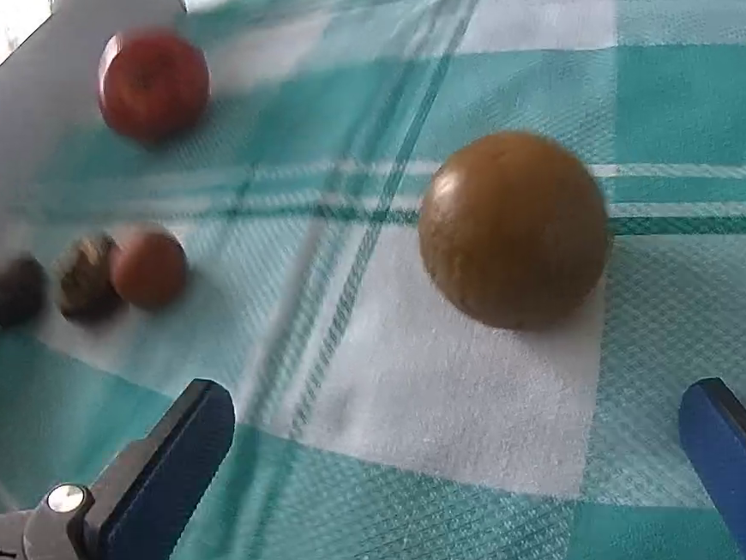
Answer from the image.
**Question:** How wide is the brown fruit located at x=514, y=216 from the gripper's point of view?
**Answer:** 4.6 cm.

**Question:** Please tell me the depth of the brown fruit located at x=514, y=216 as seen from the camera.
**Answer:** 11.3 cm.

